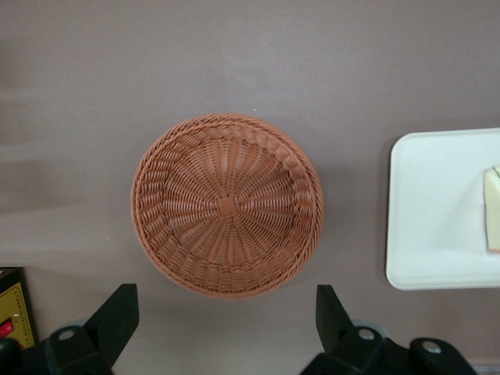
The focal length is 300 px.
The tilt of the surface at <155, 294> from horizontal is 0 degrees.
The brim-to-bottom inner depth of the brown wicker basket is 4.8 centimetres.
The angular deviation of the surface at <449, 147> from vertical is 90 degrees.
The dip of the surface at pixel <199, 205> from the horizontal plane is 1 degree.
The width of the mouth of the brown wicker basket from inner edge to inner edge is 27.3 centimetres.
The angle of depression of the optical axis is 77 degrees.
